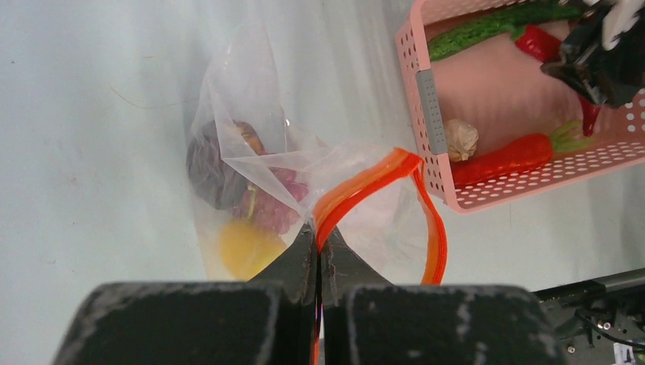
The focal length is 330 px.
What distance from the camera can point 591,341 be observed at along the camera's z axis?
0.448 m

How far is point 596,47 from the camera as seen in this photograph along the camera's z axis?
10.37 inches

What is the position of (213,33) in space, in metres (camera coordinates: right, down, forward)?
(-0.119, -0.160, 0.348)

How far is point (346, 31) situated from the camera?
1.202ft

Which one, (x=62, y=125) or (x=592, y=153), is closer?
(x=62, y=125)

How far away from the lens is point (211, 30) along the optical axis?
0.347m

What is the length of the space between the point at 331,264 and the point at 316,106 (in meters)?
0.301

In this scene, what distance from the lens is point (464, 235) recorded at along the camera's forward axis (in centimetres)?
41.4

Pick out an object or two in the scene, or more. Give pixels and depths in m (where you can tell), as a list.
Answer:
- chili (539, 41): 0.376 m
- zipper (365, 179)
- carrot (509, 155): 0.373 m
- garlic (461, 140): 0.354 m

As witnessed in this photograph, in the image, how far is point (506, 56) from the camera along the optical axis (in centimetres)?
39.3

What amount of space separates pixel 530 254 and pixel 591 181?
0.126m

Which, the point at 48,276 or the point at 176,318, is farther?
the point at 48,276

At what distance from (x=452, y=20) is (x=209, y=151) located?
0.312 metres

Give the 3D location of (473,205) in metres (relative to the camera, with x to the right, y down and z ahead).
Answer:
(0.147, 0.023, 0.323)

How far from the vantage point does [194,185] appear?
1.189 feet

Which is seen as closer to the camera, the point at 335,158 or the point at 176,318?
the point at 176,318

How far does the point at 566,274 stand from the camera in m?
0.442

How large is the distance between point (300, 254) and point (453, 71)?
36.4 centimetres
